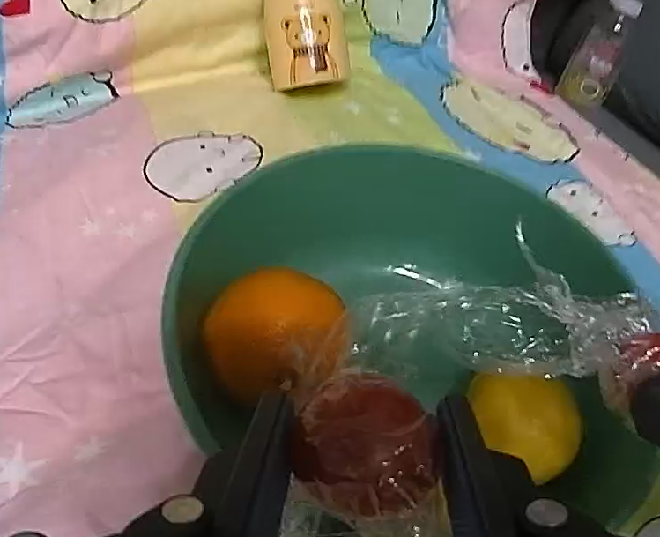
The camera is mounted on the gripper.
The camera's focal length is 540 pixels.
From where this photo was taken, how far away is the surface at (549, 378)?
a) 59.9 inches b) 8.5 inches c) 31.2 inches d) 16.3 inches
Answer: b
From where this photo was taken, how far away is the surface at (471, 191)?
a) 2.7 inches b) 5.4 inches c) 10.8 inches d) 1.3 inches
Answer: c
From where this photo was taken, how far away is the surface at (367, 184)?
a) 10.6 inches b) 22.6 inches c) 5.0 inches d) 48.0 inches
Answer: a
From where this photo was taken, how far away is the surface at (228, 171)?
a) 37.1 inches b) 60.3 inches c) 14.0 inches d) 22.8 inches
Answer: c
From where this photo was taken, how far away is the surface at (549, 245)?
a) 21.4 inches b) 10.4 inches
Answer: b
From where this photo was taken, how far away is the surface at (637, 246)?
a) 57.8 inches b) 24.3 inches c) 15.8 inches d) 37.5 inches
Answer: c
